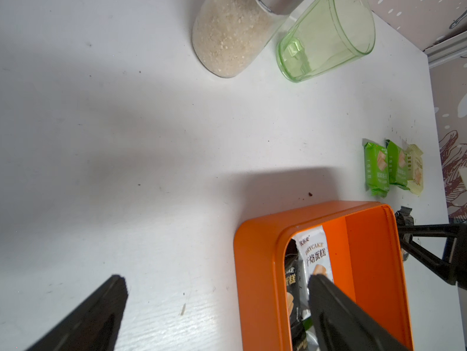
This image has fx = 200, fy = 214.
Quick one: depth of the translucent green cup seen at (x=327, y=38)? 7.4 in
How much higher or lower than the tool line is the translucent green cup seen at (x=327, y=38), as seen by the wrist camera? 4.2 in up
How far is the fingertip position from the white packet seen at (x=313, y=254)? 5.3 in
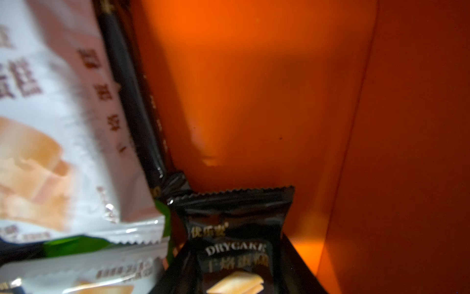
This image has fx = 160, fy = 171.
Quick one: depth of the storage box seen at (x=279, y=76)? 2.5 in
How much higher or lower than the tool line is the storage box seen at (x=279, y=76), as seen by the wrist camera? 3.2 in up
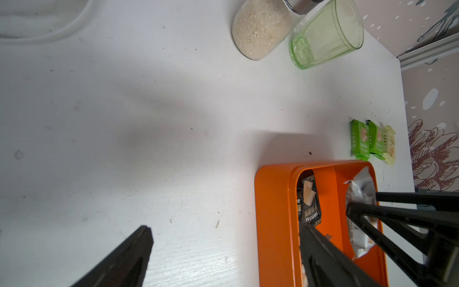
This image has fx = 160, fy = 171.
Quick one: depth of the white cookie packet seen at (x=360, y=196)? 7.4 in
